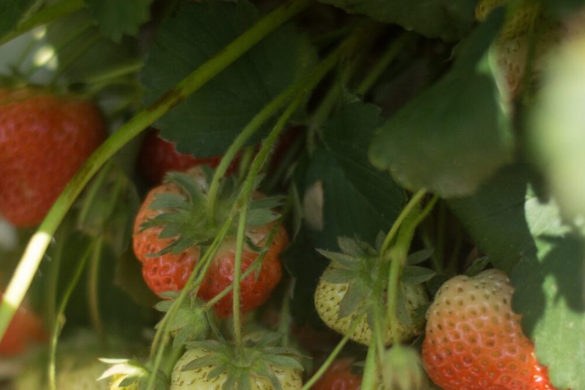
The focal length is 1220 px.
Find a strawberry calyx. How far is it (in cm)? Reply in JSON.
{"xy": [195, 215], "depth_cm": 30.5}
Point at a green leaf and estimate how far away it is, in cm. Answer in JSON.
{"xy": [338, 199], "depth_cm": 32.2}
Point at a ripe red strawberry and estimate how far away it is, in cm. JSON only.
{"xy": [198, 232], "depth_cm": 30.4}
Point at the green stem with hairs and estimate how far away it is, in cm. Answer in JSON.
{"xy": [245, 203], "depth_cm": 28.8}
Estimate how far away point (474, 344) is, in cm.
29.0
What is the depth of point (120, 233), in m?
0.36
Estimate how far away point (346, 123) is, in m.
0.32
